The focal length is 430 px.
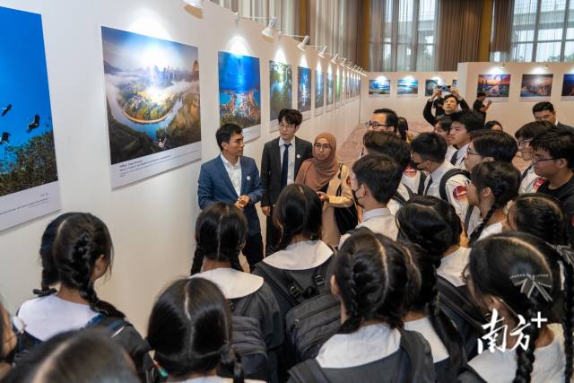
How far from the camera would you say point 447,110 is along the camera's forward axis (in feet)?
24.8

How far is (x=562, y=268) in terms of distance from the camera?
1.81m

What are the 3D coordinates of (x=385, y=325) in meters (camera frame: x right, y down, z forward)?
(0.33, 0.45, 1.46)

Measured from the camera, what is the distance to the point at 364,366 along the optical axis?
1.39m

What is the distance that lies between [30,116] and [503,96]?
68.2ft

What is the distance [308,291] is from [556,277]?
1117mm

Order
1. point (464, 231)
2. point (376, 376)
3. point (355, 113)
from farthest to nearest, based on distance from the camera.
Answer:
point (355, 113), point (464, 231), point (376, 376)

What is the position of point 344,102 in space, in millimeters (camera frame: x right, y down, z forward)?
(2437, -3740, 18172)

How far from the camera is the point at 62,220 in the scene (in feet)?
5.77

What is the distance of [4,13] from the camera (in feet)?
6.60

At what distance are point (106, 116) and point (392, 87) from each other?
83.1 ft

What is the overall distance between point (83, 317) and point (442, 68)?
91.5 feet

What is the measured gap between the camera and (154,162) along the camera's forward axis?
11.5 feet

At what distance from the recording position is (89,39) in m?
2.67

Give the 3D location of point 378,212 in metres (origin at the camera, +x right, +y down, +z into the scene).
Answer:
(0.59, 0.13, 2.75)

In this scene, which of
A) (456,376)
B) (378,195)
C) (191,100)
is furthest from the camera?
(191,100)

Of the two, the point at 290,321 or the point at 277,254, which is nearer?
the point at 290,321

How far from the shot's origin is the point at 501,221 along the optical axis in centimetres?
279

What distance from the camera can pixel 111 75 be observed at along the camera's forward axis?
2.90 m

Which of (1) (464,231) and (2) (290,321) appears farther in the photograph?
(1) (464,231)

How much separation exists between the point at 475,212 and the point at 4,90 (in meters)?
3.25

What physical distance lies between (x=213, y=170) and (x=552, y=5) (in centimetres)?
2730

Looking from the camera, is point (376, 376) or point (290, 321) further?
point (290, 321)
